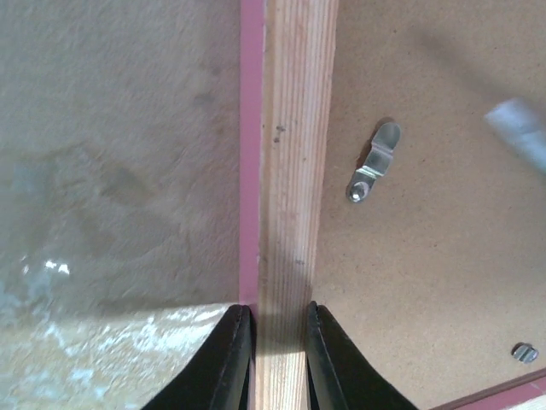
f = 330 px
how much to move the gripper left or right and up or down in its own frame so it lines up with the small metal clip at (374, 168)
right: 2.7 centimeters, up: 4.0 centimeters

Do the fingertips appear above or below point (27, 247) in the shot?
below

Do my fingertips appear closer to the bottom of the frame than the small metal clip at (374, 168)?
yes

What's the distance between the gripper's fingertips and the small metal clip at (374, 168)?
approx 5.2 centimeters

